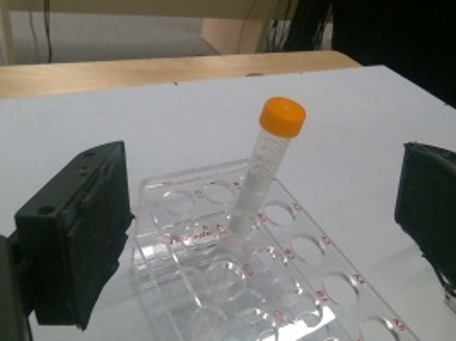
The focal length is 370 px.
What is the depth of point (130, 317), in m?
0.205
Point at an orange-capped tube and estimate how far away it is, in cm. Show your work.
Pixel: (284, 113)
Endpoints: (232, 233), (290, 99)
Size in pixels = sqrt((290 - 232)^2 + (233 - 99)^2) = 146 px
Physical size: about 7.1 cm
Distance from the camera = focal length * physical size / size in pixels = 370 * 7.1 / 146 = 18.0 cm
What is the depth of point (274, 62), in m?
0.595
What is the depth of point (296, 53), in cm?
64.5
